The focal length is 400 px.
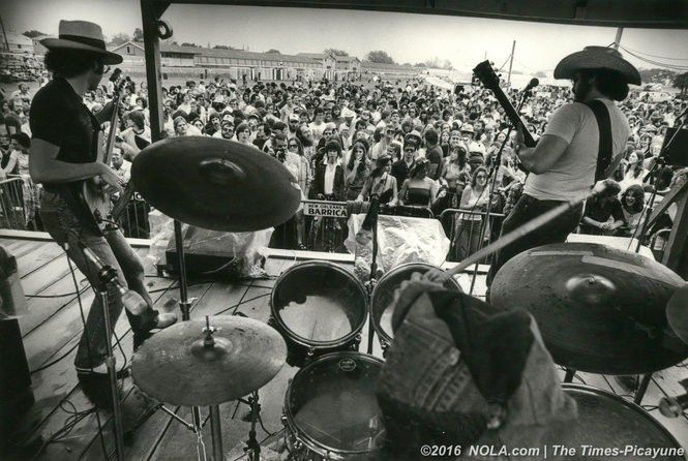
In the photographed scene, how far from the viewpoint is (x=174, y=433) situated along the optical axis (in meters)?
2.48

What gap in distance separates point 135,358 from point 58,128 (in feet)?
5.04

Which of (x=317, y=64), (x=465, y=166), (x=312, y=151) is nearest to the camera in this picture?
(x=465, y=166)

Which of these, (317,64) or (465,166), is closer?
(465,166)

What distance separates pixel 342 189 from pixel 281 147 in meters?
1.08

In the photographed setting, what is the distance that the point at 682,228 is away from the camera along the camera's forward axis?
3715 millimetres

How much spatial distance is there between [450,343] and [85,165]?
2.44 m

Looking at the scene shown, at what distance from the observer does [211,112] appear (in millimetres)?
10797

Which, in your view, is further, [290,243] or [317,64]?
[317,64]

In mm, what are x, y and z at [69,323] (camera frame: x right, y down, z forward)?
(-2382, 804, 3480)

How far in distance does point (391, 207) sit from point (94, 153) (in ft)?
10.8

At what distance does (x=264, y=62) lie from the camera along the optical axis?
105ft

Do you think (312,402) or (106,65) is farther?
(106,65)

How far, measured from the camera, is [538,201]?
2.75 m

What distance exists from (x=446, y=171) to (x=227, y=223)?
498cm

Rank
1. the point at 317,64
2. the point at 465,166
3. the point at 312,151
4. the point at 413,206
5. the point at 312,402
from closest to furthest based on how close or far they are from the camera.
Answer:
the point at 312,402 < the point at 413,206 < the point at 465,166 < the point at 312,151 < the point at 317,64

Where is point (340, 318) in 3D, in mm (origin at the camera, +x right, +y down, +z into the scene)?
(-19, 554, 2508)

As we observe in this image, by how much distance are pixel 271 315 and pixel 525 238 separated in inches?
73.1

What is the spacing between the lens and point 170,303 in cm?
370

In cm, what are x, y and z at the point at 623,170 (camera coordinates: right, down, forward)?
(454, -98, 651)

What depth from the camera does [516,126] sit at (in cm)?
271

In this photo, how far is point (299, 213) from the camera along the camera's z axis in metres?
5.04

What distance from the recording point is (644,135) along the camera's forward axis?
10.6m
